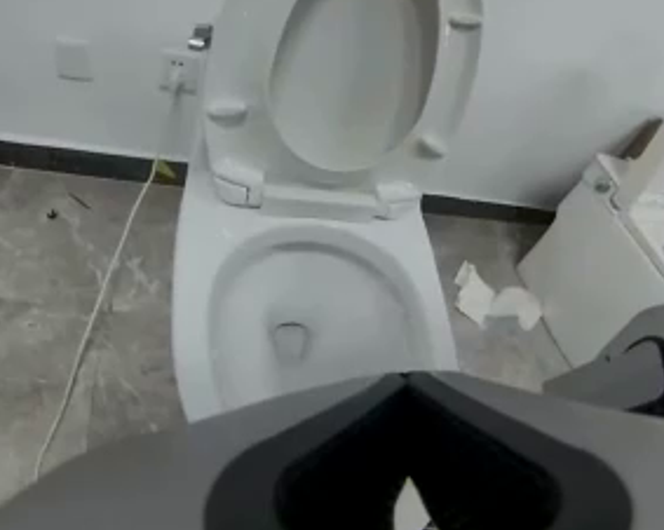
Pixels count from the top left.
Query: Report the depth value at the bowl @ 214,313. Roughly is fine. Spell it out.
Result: forty-two centimetres
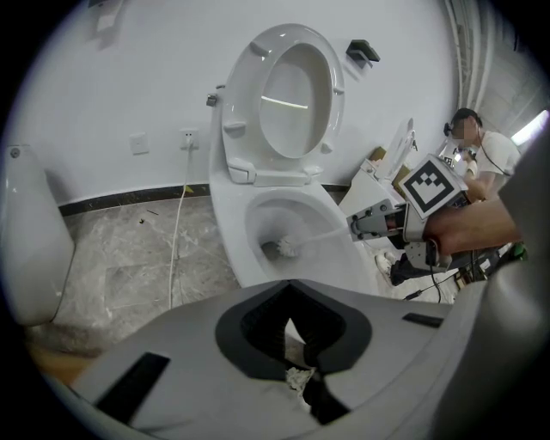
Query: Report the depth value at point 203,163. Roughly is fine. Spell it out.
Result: fifty-nine centimetres
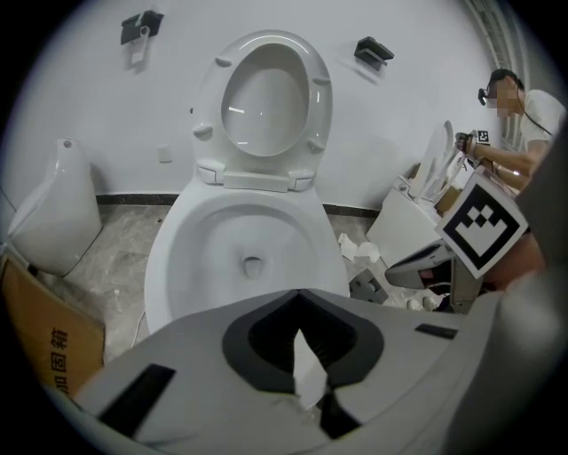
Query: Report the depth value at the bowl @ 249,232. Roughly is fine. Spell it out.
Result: forty-three centimetres
